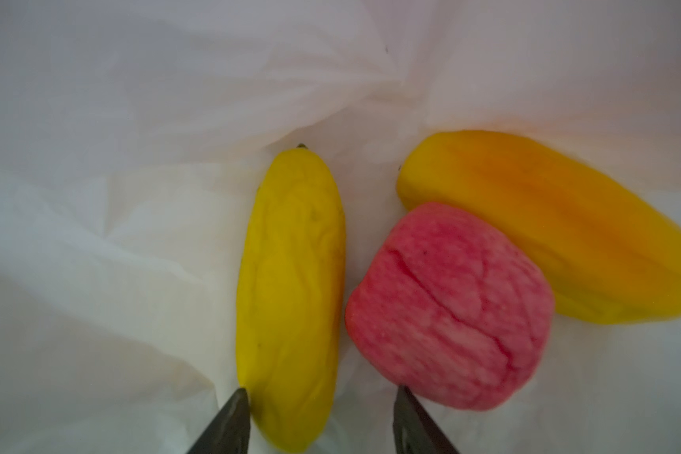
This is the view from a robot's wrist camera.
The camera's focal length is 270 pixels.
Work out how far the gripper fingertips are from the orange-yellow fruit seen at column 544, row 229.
The orange-yellow fruit seen at column 544, row 229 is 4.3 inches away.
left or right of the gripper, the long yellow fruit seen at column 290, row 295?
My answer: left.
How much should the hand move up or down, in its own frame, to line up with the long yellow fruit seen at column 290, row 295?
The gripper's vertical error to the long yellow fruit seen at column 290, row 295, expressed in its own frame, is 1.0 inches up.
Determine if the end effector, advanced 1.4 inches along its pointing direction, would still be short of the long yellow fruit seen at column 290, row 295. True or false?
false
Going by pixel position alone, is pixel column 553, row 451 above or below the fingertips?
Pixel column 553, row 451 appears below the fingertips in the photo.
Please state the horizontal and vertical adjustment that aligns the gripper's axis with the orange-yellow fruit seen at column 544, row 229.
Shift 3.6 inches to the right and 1.8 inches up.
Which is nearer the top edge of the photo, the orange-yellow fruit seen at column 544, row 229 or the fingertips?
The orange-yellow fruit seen at column 544, row 229 is nearer the top of the photo than the fingertips.
